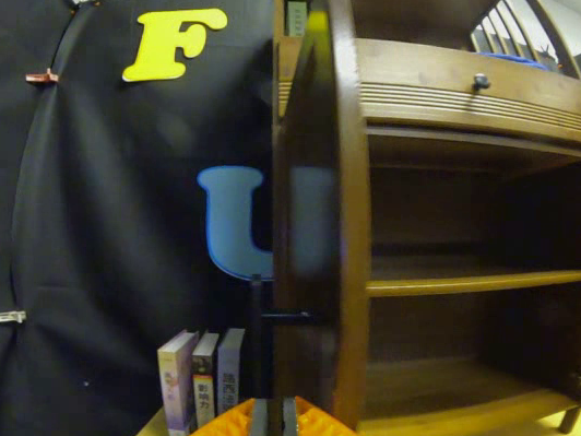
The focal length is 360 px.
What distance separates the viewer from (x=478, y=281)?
0.420 m

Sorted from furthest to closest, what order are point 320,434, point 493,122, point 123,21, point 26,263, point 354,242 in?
1. point 123,21
2. point 26,263
3. point 493,122
4. point 354,242
5. point 320,434

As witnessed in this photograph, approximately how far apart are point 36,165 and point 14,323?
47.8 centimetres

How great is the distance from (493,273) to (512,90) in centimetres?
34.1

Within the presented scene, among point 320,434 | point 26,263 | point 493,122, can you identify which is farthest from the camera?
point 26,263

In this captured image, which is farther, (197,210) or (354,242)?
(197,210)

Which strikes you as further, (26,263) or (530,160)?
(26,263)

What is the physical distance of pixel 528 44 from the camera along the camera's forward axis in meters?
0.582

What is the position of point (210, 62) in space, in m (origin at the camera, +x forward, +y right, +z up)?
(0.908, -0.227, 0.516)

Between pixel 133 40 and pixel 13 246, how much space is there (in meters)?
0.767

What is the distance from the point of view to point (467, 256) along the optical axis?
2.436 ft

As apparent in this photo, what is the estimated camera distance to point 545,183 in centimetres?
59.2

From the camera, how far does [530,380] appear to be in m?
0.564

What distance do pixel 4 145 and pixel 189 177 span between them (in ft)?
1.703

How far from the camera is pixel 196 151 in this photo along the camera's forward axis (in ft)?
2.849

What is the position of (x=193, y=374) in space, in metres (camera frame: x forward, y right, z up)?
(0.496, -0.154, -0.285)

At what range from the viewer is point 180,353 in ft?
1.678

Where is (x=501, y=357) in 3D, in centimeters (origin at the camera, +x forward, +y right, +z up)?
(70.6, 54.6, -39.3)

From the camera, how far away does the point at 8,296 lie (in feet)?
2.120

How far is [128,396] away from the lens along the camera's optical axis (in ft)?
2.461

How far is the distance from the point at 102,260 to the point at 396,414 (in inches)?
30.89

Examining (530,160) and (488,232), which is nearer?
(530,160)

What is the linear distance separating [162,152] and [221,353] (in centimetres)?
59.9
